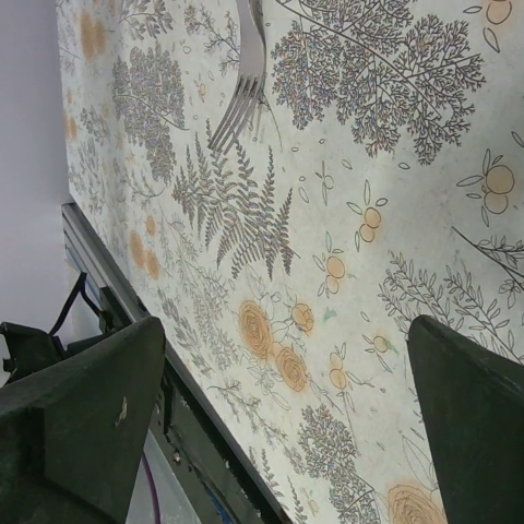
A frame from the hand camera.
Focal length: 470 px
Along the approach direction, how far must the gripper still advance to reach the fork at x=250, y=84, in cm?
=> 16.3 centimetres.
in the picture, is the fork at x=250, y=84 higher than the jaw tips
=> Yes.
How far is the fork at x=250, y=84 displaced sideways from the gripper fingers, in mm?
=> Left by 20 millimetres.
